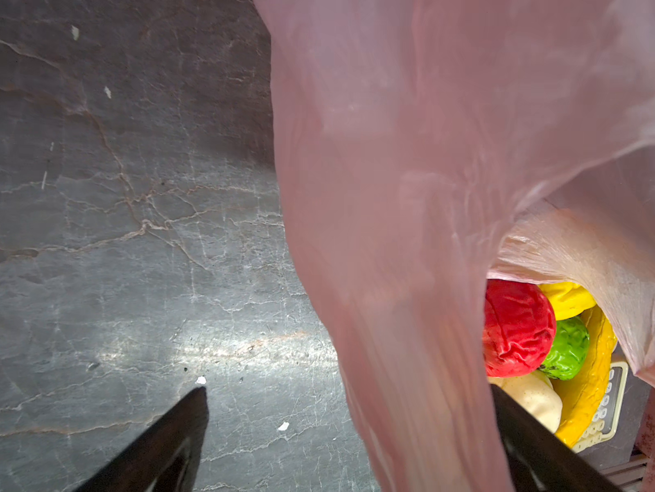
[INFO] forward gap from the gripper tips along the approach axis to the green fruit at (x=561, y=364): 12.1 centimetres
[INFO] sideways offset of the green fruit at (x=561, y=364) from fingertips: 20.7 centimetres to the right
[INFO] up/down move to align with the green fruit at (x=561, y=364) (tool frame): 12.3 centimetres down
